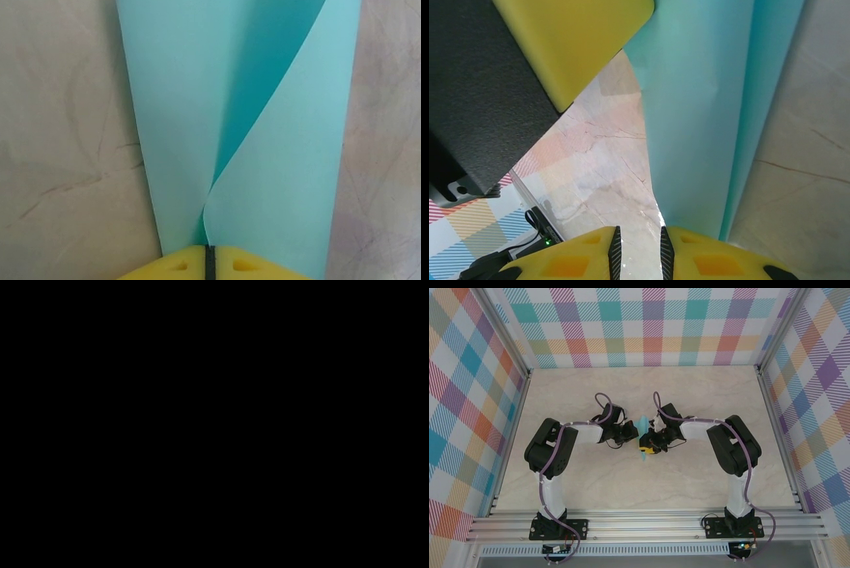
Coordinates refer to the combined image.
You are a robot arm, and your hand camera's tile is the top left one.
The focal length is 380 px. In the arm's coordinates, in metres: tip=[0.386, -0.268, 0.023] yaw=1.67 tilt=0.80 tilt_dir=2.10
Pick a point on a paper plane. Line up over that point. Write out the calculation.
Paper plane: pixel (194, 84)
Where the gripper would land: (200, 262)
Offset right in the picture ~ -0.005 m
Offset up in the picture ~ 0.045 m
Picture right, in the arm's axes = (cos(yaw), sin(yaw)) = (cos(1.67), sin(1.67)) = (-0.099, 0.995)
Picture up, in the arm's axes = (-sin(yaw), cos(yaw)) = (-0.995, -0.099)
Move = offset right * picture right + offset up * picture up = -0.005 * (-0.099, 0.995) + 0.045 * (-0.995, -0.099) = (-0.044, -0.009) m
New position = tip + move = (0.386, -0.268) + (-0.044, -0.009) = (0.342, -0.277) m
Length of the move = sqrt((-0.044)**2 + (-0.009)**2) = 0.045 m
Lined up before the move (within 0.02 m)? 0.045 >= 0.02, so no
